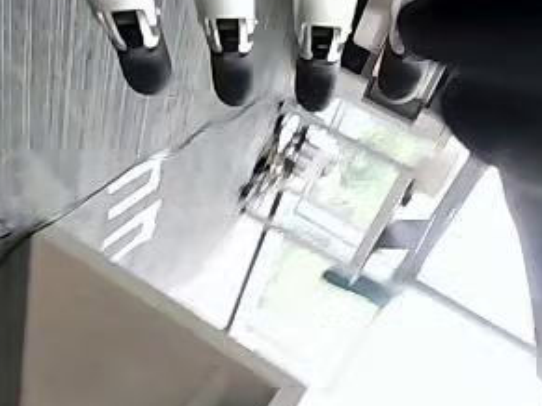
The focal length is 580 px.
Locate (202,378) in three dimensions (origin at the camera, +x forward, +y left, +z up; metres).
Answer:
(1.334, 0.154, -0.401)

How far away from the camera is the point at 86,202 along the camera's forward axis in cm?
153.4

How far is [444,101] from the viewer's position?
0.074 m

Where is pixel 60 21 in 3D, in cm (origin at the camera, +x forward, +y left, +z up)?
(112.5, 38.5, 33.5)

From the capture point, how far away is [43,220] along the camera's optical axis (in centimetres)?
142.4

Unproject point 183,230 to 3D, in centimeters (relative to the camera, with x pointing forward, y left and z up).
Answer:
(225.5, 33.0, -10.5)

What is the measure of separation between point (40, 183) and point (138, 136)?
0.336m

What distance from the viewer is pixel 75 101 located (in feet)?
4.231

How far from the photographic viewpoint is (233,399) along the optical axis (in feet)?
4.304

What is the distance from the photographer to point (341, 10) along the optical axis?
0.131 meters

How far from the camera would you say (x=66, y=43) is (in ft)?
3.853

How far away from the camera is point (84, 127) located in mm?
1366

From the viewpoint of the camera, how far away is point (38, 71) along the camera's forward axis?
45.19 inches
